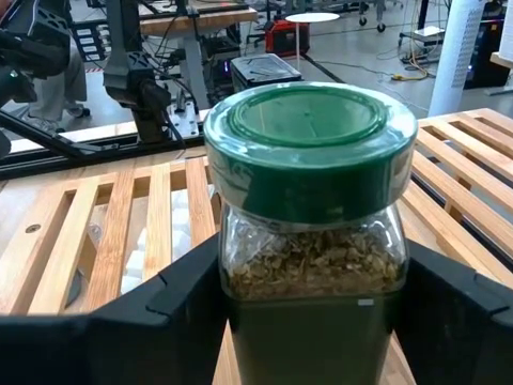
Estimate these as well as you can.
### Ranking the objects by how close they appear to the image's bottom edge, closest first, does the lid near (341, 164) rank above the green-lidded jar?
no

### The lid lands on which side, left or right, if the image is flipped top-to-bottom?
right

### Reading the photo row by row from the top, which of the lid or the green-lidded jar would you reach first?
the lid

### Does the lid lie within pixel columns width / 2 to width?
yes

